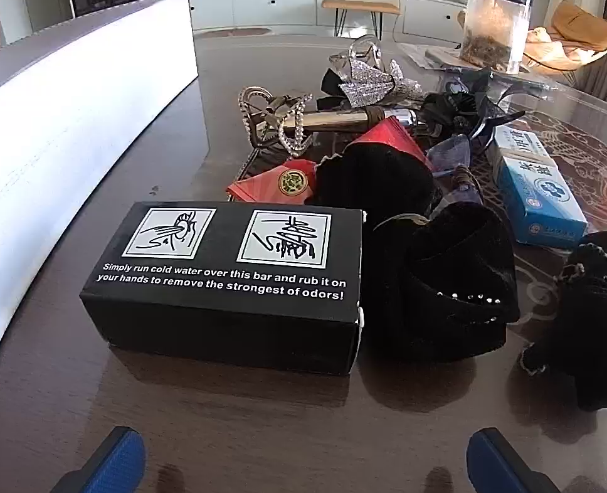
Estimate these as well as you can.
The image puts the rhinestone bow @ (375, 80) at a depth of 26.5 centimetres.
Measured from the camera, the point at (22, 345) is 14.9 centimetres away.
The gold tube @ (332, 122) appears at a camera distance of 25.2 centimetres.
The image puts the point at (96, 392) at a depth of 13.4 centimetres.
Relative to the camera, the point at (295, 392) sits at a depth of 13.6 centimetres.
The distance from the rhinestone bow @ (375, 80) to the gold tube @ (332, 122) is 5.4 centimetres.
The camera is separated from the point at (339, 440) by 12.2 centimetres.
